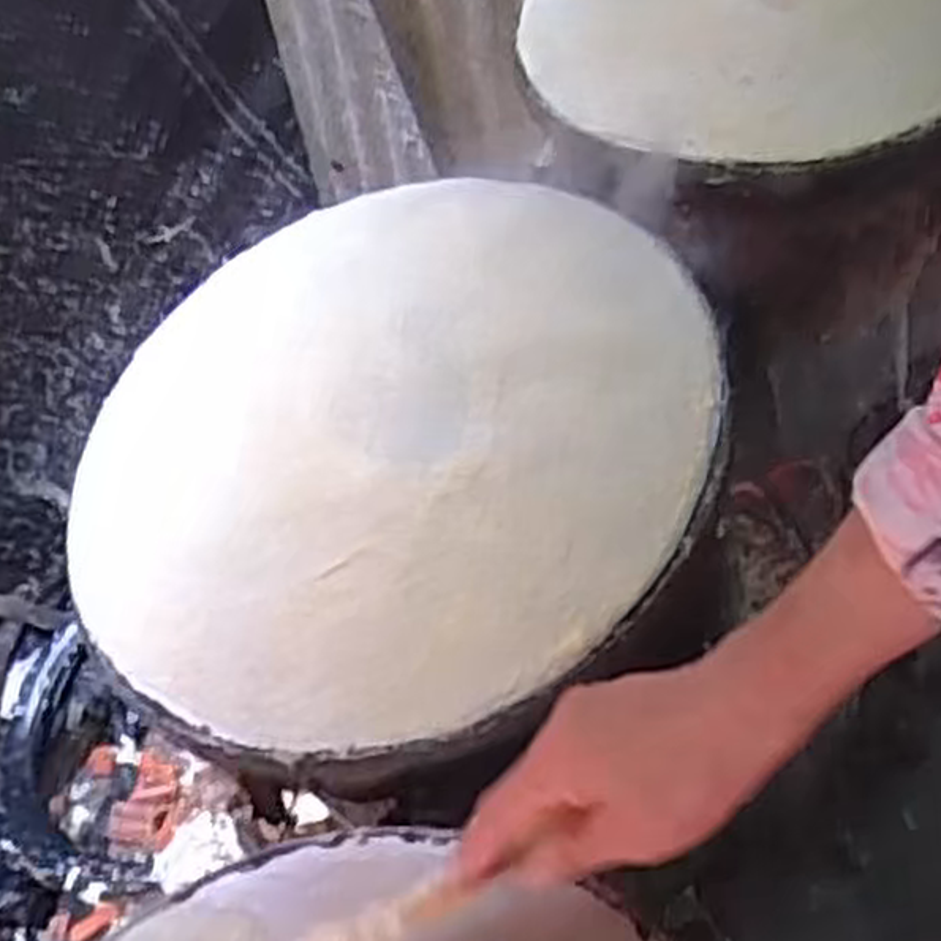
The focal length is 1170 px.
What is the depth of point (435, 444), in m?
0.650
